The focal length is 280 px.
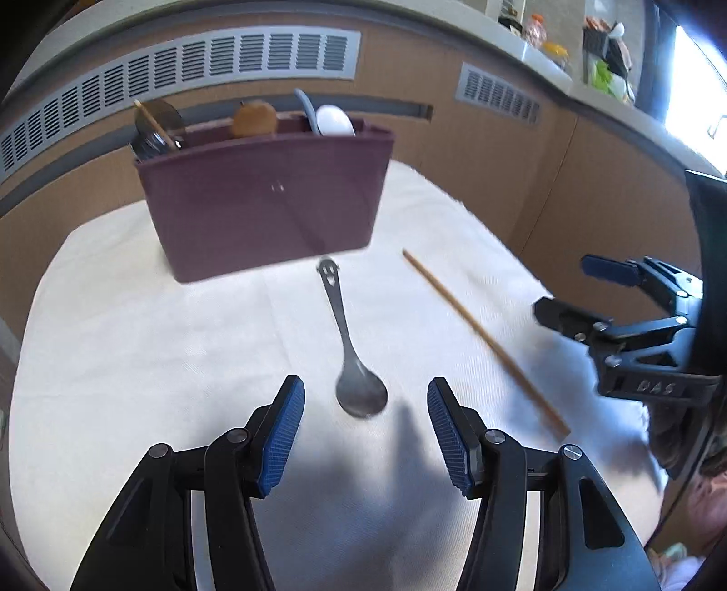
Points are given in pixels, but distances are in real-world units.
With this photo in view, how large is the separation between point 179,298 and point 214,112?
0.267m

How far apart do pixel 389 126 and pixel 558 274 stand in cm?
59.4

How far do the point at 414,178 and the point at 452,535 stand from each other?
1.312 feet

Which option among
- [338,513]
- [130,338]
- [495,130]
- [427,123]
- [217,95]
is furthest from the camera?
[495,130]

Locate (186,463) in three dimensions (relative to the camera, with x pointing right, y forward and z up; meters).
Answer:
(-0.055, 0.064, -0.048)

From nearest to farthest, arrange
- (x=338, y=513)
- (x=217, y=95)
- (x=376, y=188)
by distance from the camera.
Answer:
(x=338, y=513), (x=376, y=188), (x=217, y=95)

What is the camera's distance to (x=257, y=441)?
7.4 centimetres

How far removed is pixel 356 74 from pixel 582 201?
0.598 metres

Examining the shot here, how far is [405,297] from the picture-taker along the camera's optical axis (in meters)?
0.211

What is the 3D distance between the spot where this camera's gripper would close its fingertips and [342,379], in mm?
31

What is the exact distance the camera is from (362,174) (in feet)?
0.628

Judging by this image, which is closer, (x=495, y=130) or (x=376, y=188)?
(x=376, y=188)

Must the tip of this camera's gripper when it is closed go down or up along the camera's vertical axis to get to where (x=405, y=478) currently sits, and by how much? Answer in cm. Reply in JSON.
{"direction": "down", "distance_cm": 5.3}

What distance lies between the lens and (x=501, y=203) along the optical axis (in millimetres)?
631

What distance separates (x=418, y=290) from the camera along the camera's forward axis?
0.714 feet

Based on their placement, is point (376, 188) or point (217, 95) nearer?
point (376, 188)

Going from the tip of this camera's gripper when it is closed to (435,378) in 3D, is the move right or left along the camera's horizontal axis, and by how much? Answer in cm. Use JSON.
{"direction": "right", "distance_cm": 3.0}

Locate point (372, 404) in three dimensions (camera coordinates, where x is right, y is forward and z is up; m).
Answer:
(0.004, 0.149, -0.054)

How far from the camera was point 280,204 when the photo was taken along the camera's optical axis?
182mm

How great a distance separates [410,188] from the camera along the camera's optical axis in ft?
1.104

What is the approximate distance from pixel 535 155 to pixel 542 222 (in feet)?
0.631

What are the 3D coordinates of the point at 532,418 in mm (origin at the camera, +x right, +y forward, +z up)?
(111, 150, -73)

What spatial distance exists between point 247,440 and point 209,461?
0.014 m

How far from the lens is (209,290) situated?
189 mm

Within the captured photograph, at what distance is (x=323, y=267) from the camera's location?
22.2 cm

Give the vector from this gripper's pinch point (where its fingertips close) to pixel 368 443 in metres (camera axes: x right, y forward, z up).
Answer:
(0.002, 0.004, -0.036)

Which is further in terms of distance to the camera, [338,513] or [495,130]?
[495,130]
